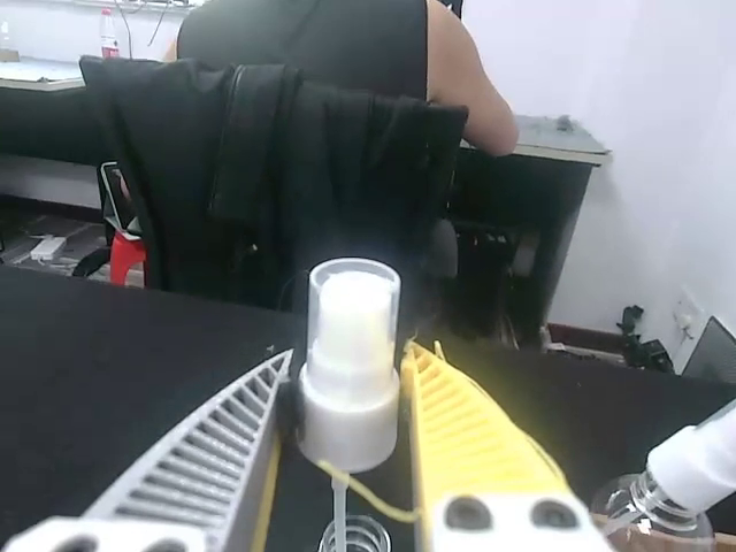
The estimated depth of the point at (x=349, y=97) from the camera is 23.0 inches.
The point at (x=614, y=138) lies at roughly 62.8 inches from the camera.
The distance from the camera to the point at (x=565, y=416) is 15.2 inches.
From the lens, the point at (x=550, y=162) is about 61.5 inches away.
